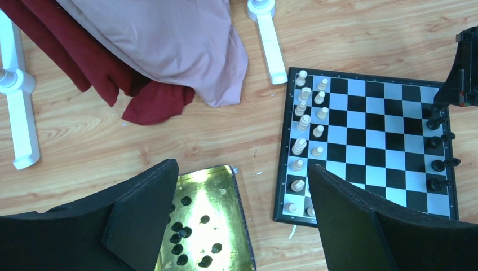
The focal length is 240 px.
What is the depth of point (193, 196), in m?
0.414
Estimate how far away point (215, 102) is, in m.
0.452
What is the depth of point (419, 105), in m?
0.426
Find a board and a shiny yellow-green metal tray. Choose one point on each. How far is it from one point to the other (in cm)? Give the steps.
Board: at (377, 154), depth ≈ 40.5 cm
Shiny yellow-green metal tray: at (206, 241), depth ≈ 39.4 cm
Difference across the image ≈ 31.6 cm
Depth difference = 40.5 - 39.4 = 1.1 cm
Distance = √(difference across the image² + depth difference²) = √(31.6² + 1.1²) = 31.6 cm
